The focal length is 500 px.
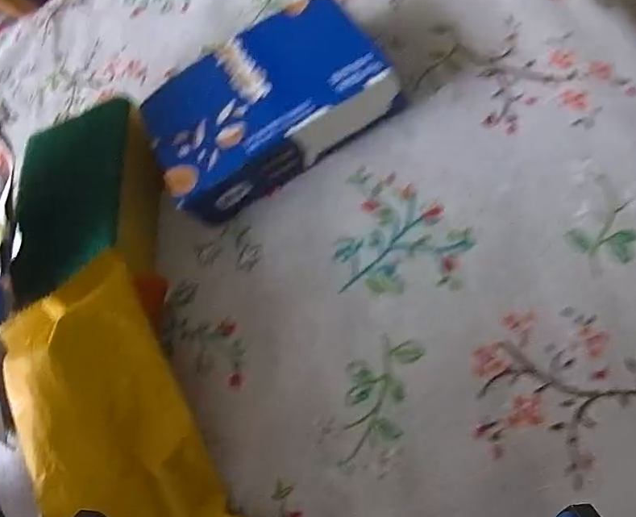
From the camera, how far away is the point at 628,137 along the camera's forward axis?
0.174 metres

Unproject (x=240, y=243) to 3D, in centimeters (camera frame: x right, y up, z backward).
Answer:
(-3.0, 0.6, -20.8)

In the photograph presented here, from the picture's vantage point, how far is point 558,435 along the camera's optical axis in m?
0.160

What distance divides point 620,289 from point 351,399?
101 mm

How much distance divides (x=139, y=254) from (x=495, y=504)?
0.532 ft

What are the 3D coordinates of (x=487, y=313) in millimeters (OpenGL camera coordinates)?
(57, -17, -175)

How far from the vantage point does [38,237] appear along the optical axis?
20.7cm

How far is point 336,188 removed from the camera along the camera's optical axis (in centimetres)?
20.3

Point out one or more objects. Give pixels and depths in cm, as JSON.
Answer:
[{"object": "blue box", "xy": [273, 108], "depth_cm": 19.3}]

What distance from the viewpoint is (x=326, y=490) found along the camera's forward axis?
17.7 centimetres

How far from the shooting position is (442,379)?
17.4cm

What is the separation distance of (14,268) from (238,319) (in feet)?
0.334

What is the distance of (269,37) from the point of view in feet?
0.671

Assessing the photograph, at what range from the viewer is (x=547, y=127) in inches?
7.36

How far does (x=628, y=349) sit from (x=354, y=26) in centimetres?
15.4
